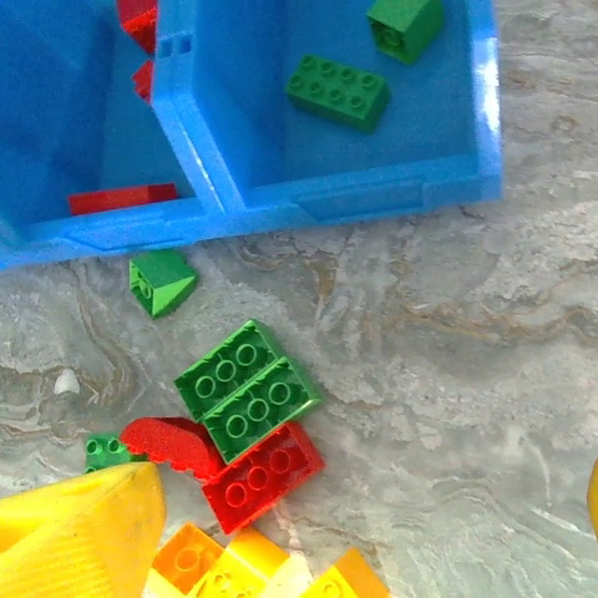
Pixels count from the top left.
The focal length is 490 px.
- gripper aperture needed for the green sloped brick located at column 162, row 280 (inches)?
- 1.8 inches
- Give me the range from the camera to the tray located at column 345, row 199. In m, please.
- 0.272 metres
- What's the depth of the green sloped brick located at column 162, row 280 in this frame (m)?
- 0.310 metres
